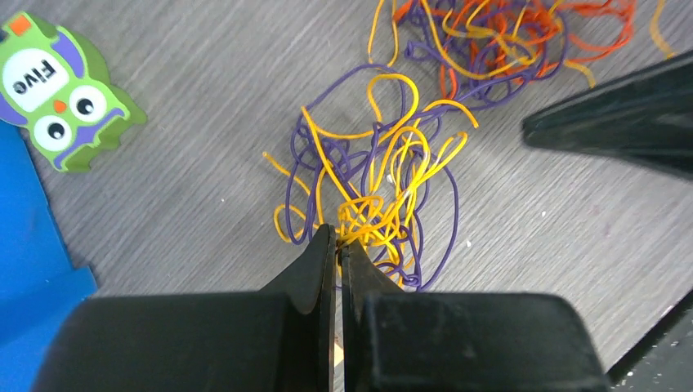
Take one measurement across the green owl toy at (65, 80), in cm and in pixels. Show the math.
True size: about 5.3 cm
Edges: (15, 124), (98, 53)
Size in pixels = sqrt((98 - 15)^2 + (124 - 53)^2) = 109 px
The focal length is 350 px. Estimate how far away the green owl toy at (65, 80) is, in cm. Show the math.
Distance from the camera = focal length * true size / size in pixels = 350 * 5.3 / 109 = 17.0 cm
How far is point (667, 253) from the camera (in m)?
0.221
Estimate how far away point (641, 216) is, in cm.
21.8
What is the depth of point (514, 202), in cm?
21.2
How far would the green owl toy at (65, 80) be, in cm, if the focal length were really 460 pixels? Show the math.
Distance from the camera = focal length * true size / size in pixels = 460 * 5.3 / 109 = 22.4 cm
